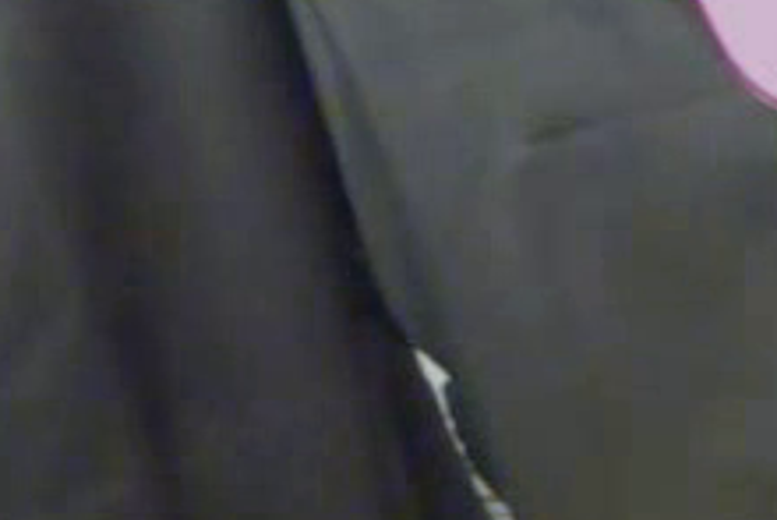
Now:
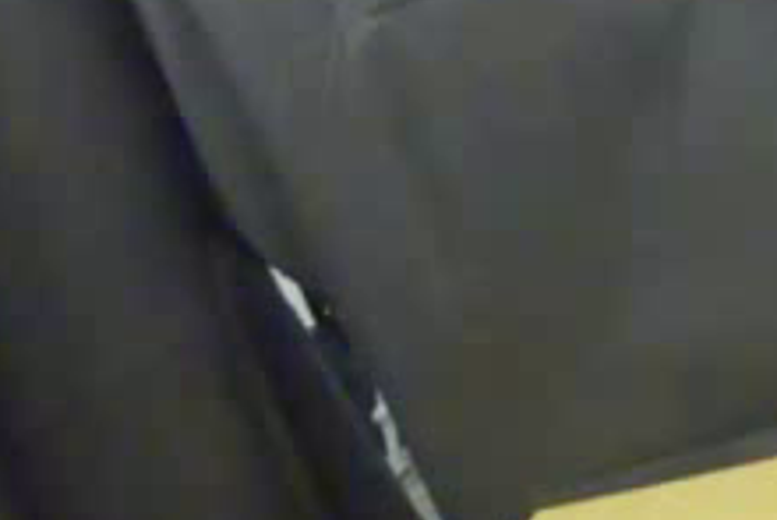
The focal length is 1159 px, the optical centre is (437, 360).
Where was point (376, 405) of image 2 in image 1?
[491, 484]
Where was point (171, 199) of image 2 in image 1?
[337, 283]
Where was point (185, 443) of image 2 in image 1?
[322, 497]
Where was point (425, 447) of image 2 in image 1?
out of view
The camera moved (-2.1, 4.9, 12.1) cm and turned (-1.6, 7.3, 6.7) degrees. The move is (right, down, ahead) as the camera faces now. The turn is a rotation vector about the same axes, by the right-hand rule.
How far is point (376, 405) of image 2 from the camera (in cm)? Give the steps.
Match in image 1: (491, 484)
Lens distortion: too large to triangulate
Depth by eye ≈ 89.3 cm
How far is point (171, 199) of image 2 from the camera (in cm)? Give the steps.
Match in image 1: (337, 283)
Lens distortion: too large to triangulate
Depth by eye ≈ 80.8 cm
